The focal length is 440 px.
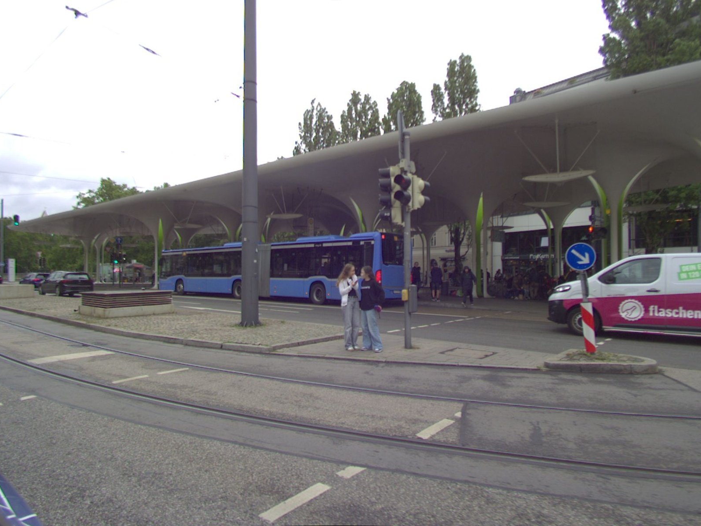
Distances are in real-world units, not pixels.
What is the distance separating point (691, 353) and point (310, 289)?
1419 cm

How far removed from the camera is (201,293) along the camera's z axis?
82.8ft

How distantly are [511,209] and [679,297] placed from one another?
2776cm

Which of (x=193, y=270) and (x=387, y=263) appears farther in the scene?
(x=193, y=270)

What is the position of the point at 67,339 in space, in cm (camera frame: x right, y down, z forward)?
(-640, 169, 973)

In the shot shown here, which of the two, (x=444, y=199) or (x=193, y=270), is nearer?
(x=193, y=270)

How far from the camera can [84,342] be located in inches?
365

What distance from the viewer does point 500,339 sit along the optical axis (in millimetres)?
9612

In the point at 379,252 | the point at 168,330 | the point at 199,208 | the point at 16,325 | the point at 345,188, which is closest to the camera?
the point at 168,330

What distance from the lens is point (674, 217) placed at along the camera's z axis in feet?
109

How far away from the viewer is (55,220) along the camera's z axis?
128ft

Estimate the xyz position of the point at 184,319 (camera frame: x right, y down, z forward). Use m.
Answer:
(-4.78, 1.58, 12.45)

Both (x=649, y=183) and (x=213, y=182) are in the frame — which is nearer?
(x=213, y=182)

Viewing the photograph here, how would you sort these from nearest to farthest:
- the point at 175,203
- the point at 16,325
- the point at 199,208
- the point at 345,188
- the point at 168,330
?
the point at 168,330 < the point at 16,325 < the point at 345,188 < the point at 175,203 < the point at 199,208

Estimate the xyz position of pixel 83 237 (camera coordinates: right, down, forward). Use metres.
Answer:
(-28.72, -2.65, 46.24)

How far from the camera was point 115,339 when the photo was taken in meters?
9.59

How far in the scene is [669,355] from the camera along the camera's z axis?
7780mm

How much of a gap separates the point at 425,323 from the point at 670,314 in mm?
5718

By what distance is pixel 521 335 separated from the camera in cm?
1033

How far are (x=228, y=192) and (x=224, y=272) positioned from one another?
484 cm

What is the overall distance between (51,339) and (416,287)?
27.0 ft

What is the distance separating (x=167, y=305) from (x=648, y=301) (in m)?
12.7

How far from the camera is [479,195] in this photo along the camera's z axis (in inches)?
972
